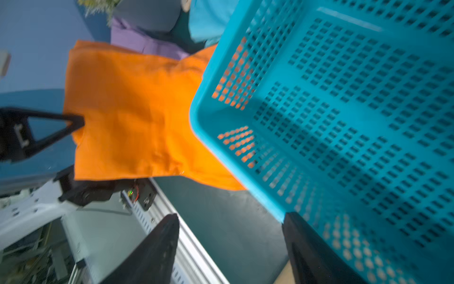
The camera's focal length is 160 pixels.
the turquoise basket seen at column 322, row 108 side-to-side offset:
0.13 m right.
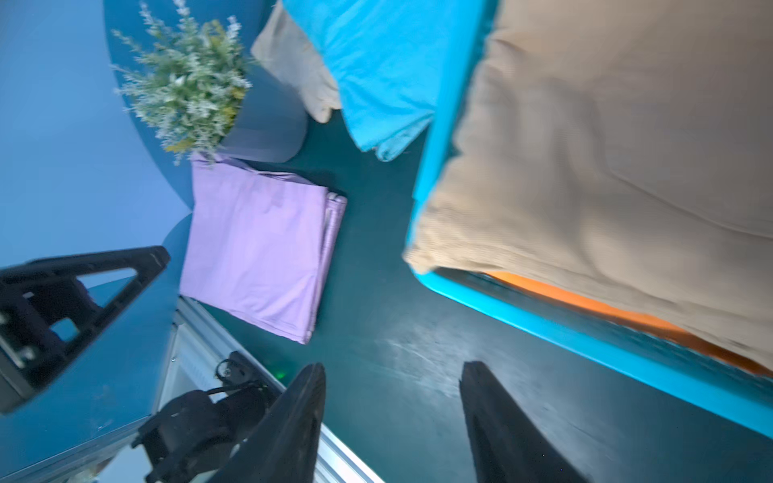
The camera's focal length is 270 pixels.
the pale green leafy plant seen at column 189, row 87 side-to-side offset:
0.22 m left.
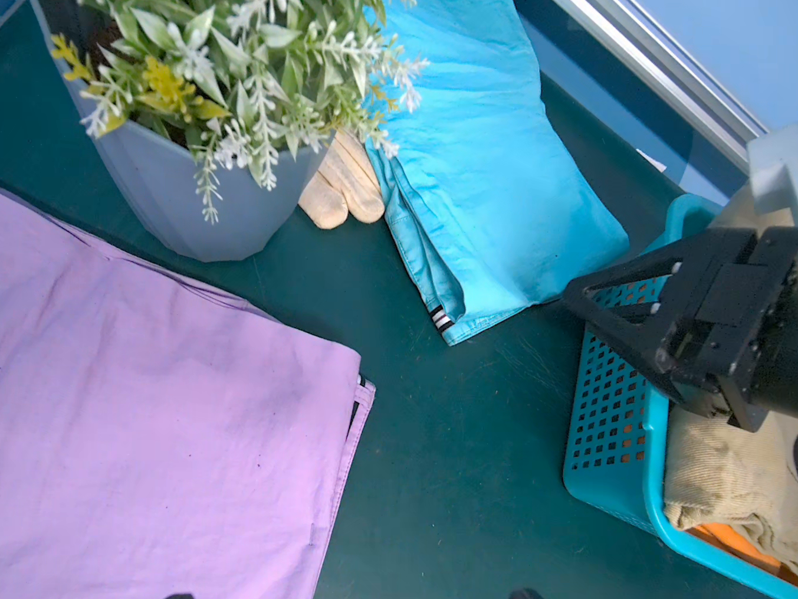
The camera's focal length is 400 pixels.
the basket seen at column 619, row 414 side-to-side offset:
0.19 m right.
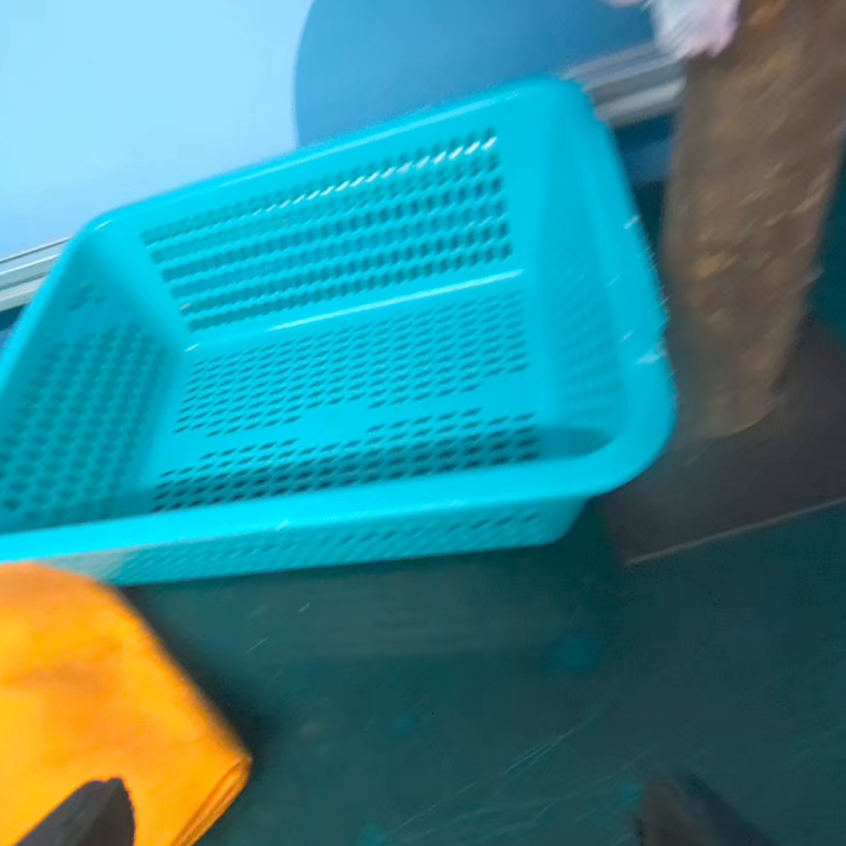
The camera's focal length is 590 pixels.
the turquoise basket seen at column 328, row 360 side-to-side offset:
0.04 m left.
